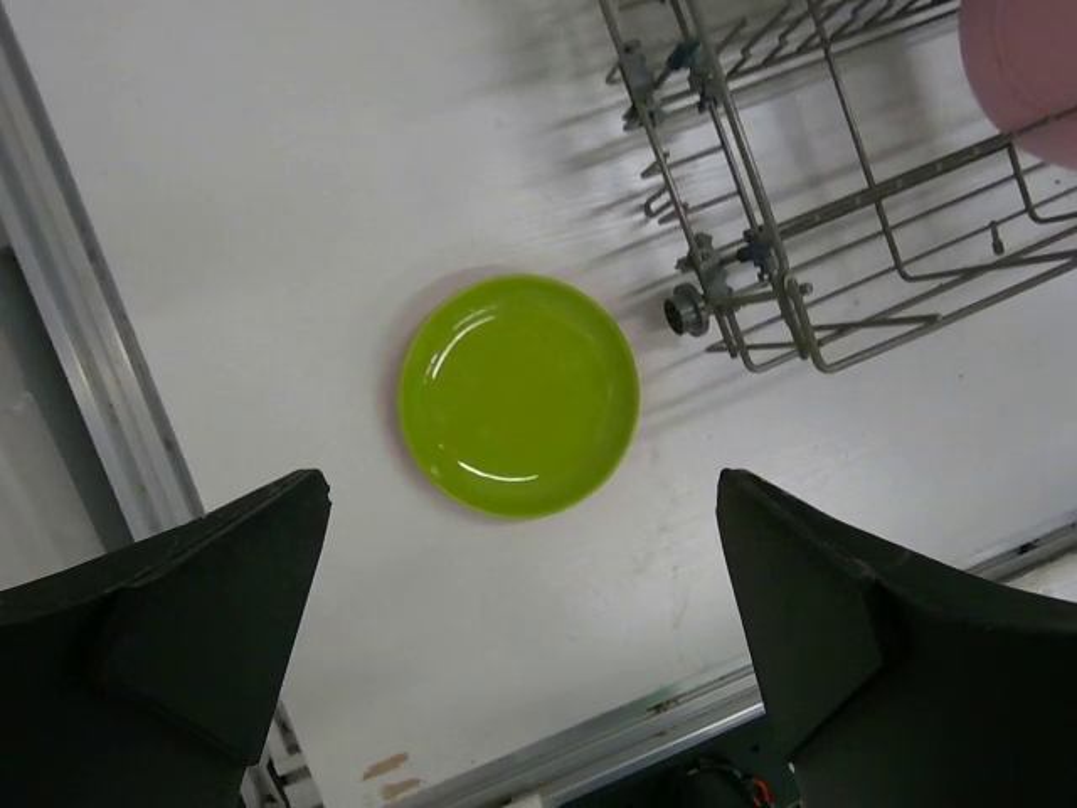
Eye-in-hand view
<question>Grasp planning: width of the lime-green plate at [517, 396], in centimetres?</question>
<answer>15.6</answer>
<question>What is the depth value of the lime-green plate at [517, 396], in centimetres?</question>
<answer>42.6</answer>
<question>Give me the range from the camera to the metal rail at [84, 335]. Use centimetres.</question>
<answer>39.1</answer>
